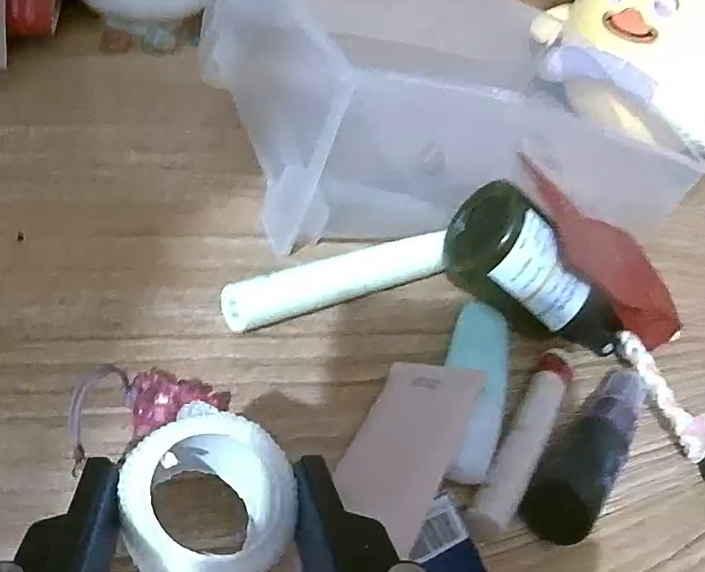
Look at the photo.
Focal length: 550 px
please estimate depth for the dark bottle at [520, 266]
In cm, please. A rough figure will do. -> about 19 centimeters
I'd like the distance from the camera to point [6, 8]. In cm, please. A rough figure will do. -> about 22 centimeters
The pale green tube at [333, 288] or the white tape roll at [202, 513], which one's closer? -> the white tape roll
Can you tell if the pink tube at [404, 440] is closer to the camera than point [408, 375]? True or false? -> true
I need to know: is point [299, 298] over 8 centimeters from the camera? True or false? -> true
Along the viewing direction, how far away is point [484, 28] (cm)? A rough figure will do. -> about 34 centimeters
